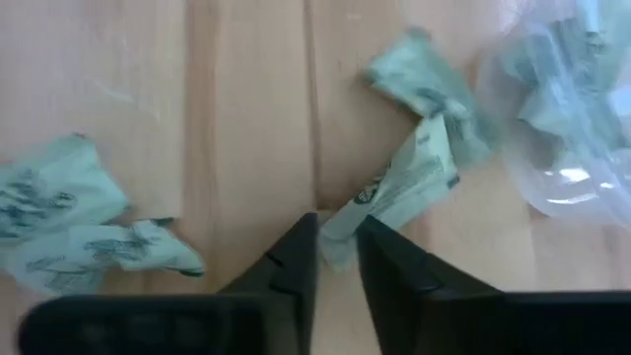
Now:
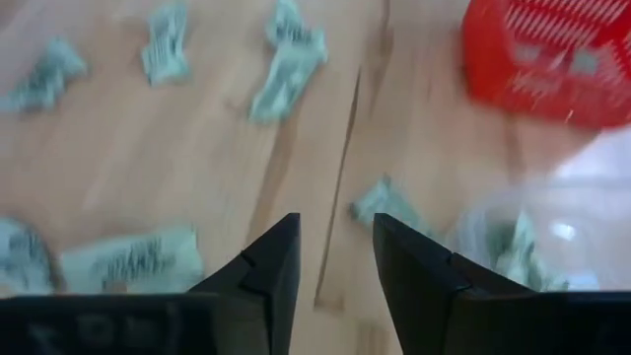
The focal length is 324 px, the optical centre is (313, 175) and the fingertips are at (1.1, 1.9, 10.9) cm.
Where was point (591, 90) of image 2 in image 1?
out of view
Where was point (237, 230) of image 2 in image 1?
[164, 122]
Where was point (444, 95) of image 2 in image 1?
out of view
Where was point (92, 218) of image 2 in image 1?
out of view
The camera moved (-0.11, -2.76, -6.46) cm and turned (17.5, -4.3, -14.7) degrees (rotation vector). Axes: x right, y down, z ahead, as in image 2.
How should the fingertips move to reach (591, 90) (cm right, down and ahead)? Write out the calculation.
Same point in image 1: out of view, so can't triangulate
Depth by eye ≈ 21.0 cm
Right of the camera ≈ 18.3 cm
Down from the camera ≈ -5.6 cm
Offset = (right, down, depth) - fingertips = (18.3, -5.6, 21.0) - (1.1, 1.9, 10.9) = (17.2, -7.5, 10.1) cm
Between the fingers? no
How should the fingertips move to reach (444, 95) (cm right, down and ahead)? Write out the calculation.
Same point in image 1: out of view, so can't triangulate
Depth by eye ≈ 24.3 cm
Right of the camera = (x - centre x) × depth / focal length = (444 - 313) × 24.3 / 324 = 9.8 cm
Down from the camera = (y - centre y) × depth / focal length = (95 - 175) × 24.3 / 324 = -6.0 cm
Offset = (right, down, depth) - fingertips = (9.8, -6.0, 24.3) - (1.1, 1.9, 10.9) = (8.7, -7.9, 13.4) cm
Between the fingers? no
